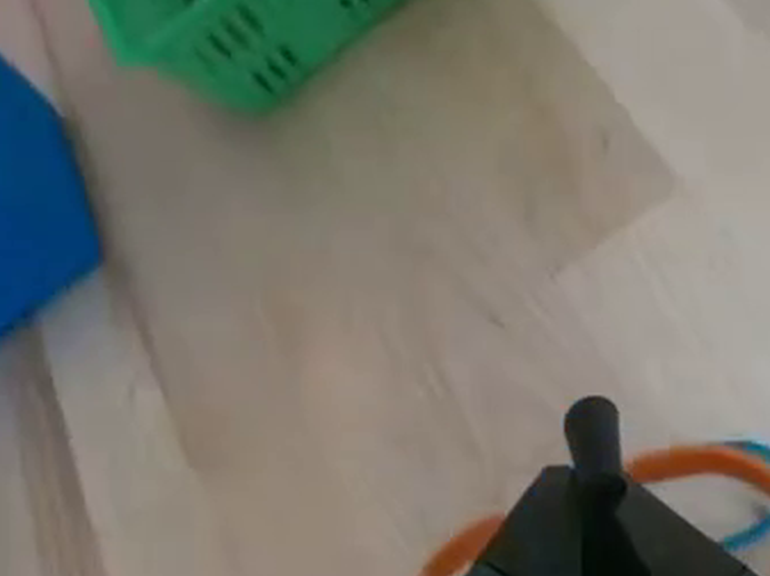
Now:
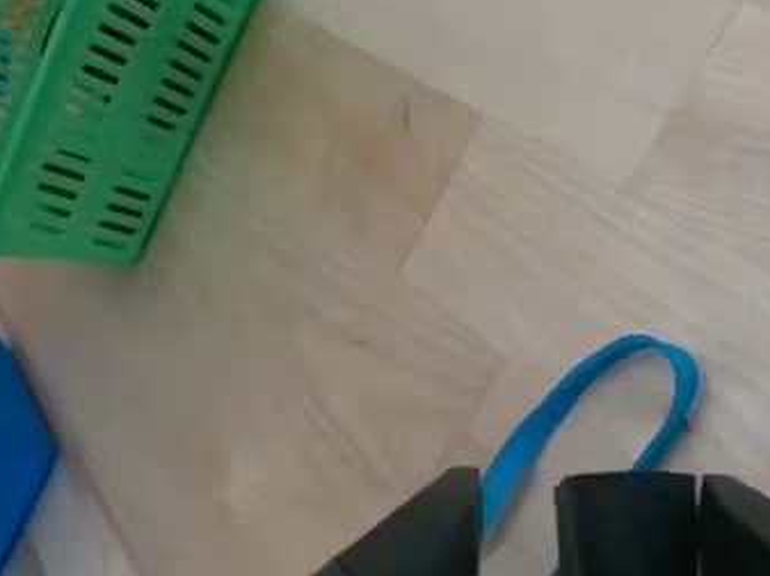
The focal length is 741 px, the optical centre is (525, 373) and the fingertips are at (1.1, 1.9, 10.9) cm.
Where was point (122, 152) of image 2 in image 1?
[305, 19]
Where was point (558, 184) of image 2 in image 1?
[731, 280]
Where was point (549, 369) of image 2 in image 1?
[670, 427]
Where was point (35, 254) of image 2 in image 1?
[187, 80]
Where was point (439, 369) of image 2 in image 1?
[567, 380]
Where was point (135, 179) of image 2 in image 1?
[298, 45]
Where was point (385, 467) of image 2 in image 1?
[482, 437]
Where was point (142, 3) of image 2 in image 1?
out of view
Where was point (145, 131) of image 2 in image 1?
[333, 7]
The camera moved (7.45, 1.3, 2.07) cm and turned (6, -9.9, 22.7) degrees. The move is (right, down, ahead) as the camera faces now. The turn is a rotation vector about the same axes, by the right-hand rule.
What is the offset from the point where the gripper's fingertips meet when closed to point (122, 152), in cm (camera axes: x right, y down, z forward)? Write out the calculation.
Same point in image 1: (305, 19)
Lens distortion: small
Without the rotation = (305, 19) rotated by (-6, 9.9, -22.7) degrees = (347, 200)
Shift in x = 347 - 122 = 225 px
Pixels from centre = 347 - 525 = -178 px
Depth = (focal length * move right - pixels from centre * move ahead) / shift = (741 * 7.45 - (-178) * 2.07) / 225 = (5520.45 - (-368.46)) / 225 = 5888.91 / 225 = 26.2 cm
Right of the camera: about -14.4 cm
Down from the camera: about -7.9 cm
Offset = (right, down, depth) - fingertips = (-14.4, -7.9, 26.2) - (1.1, 1.9, 10.9) = (-15.5, -9.8, 15.3) cm
Between the fingers? no
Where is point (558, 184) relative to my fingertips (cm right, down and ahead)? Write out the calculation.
Same point in image 1: (731, 280)
Lens distortion: small
Without the rotation = (731, 280) rotated by (-6, 9.9, -22.7) degrees = (830, 252)
Shift in x = 830 - 558 = 272 px
Pixels from centre = 830 - 525 = 305 px
Depth = (focal length * move right - pixels from centre * move ahead) / shift = (741 * 7.45 - 305 * 2.07) / 272 = (5520.45 - 631.35) / 272 = 4889.1 / 272 = 18.0 cm
Right of the camera = (x - centre x) * depth / focal length = (558 - 525) * 18.0 / 741 = 0.8 cm
Down from the camera = (y - centre y) * depth / focal length = (184 - 373) * 18.0 / 741 = -4.6 cm
Offset = (right, down, depth) - fingertips = (0.8, -4.6, 18.0) - (1.1, 1.9, 10.9) = (-0.3, -6.5, 7.1) cm
Between the fingers? no
